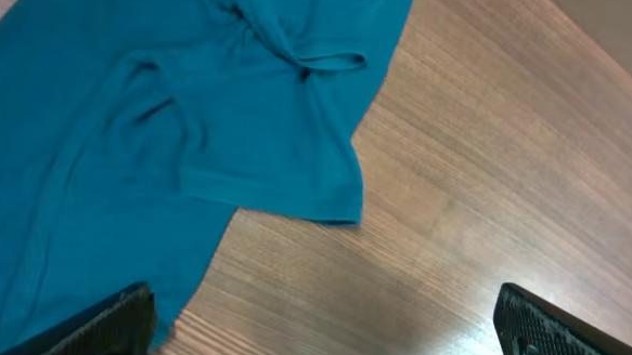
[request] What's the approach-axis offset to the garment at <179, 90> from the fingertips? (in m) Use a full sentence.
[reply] The forward distance from the fingertips along the gripper's pointing direction to the garment at <179, 90> is 0.218 m.
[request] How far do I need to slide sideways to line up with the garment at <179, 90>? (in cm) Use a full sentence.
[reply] With respect to the gripper tips, the lateral displacement of the garment at <179, 90> is 12.2 cm to the left.
